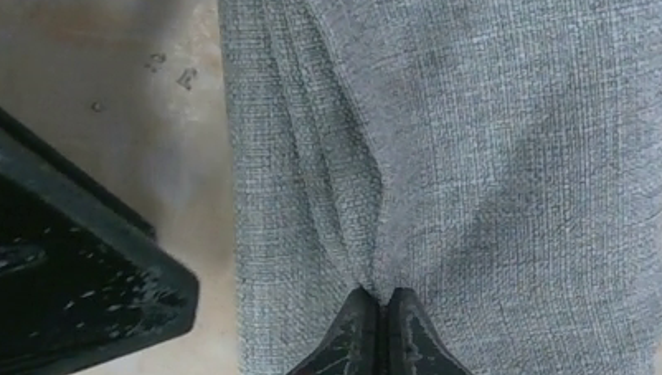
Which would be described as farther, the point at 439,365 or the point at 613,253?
the point at 613,253

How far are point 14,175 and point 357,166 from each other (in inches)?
2.52

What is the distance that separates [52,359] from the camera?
0.118 metres

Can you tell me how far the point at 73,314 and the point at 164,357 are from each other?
5.1 centimetres

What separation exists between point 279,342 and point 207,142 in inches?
1.80

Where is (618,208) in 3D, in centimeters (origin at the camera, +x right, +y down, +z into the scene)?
(6.2, 0.5, 14.7)

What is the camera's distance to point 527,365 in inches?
6.08

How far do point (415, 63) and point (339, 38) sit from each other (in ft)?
0.053

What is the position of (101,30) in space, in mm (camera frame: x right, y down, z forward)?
(-45, -31, 147)

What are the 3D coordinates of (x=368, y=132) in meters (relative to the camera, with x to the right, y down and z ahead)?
(0.008, -0.011, 0.141)

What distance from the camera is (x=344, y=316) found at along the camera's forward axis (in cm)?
12.3

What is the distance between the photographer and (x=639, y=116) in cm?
14.4

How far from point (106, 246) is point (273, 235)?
4.2 centimetres

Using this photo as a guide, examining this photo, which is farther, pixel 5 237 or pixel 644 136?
pixel 644 136

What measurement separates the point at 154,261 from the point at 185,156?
0.036 metres

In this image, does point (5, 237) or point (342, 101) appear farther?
point (342, 101)

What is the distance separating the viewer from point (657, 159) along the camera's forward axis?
14.9 centimetres

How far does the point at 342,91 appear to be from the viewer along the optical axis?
0.141m

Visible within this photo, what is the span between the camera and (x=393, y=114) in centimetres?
14.3

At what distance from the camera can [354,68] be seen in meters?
0.140

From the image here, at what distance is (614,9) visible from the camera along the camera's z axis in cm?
13.9
